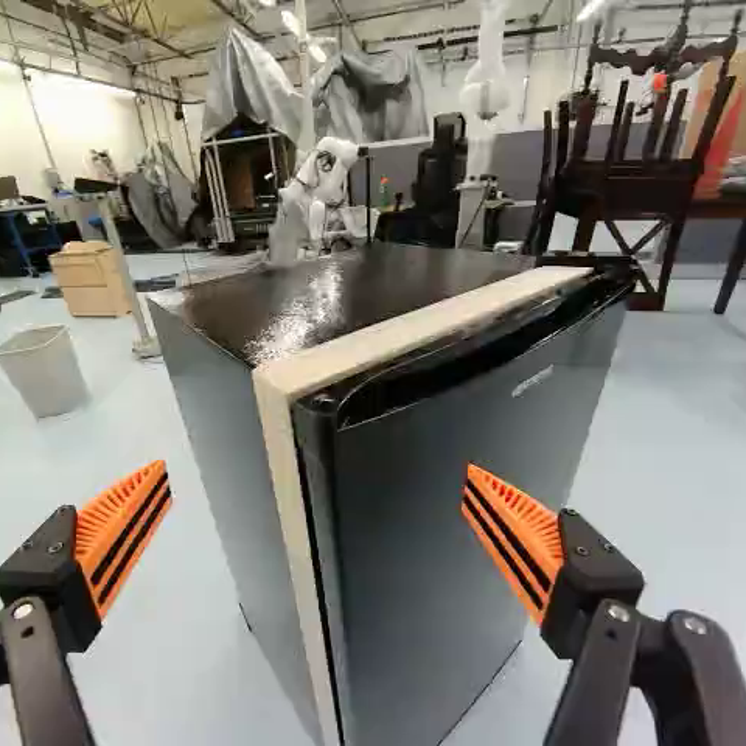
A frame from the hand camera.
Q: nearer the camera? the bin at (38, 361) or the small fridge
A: The small fridge, it seems.
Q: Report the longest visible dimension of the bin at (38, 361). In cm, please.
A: About 42.6 cm.
